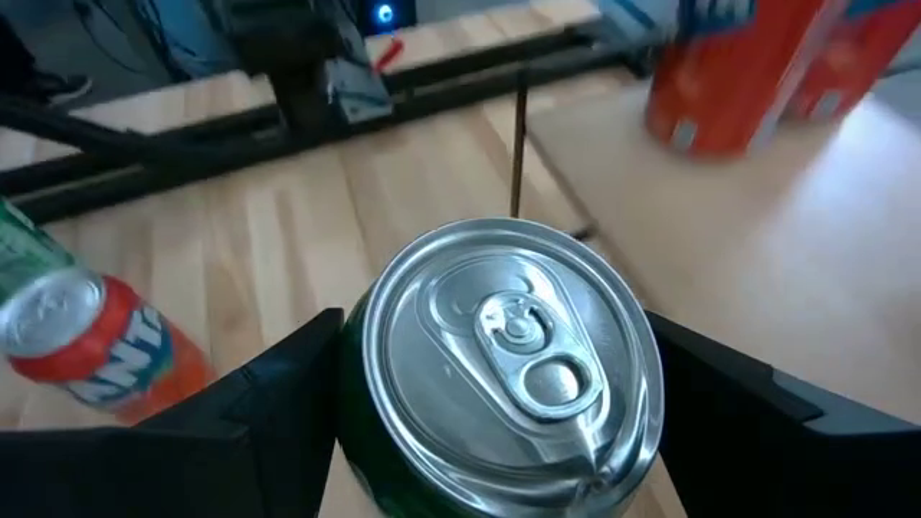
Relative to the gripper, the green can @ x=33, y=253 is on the left.
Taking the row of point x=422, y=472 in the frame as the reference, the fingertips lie above it.
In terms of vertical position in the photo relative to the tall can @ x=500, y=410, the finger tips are further up.
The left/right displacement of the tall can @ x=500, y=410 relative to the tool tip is 3 millimetres left.
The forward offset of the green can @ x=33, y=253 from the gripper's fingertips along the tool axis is 215 millimetres.
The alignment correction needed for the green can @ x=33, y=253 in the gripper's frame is 316 millimetres left and 61 millimetres down.
